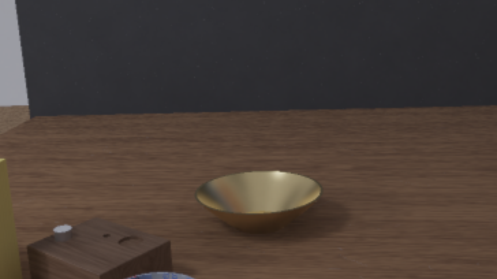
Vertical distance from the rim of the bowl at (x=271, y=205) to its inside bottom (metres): 0.033
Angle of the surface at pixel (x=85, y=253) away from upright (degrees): 90
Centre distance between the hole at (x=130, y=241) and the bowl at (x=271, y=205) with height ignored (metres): 0.160
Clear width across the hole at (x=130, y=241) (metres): 0.021
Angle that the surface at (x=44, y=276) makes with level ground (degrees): 90
